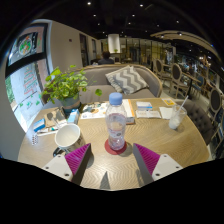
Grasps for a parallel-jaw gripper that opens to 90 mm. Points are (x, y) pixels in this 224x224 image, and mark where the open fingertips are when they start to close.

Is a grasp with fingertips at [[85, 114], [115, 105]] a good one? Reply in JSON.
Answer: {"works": false, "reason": "finger_hits_object"}

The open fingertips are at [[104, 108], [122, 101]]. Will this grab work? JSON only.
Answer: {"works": true}

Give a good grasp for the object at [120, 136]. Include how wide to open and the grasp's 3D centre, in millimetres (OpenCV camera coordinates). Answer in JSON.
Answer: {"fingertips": [[104, 108], [127, 107]], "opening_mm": 58, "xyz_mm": [8, -8, 212]}

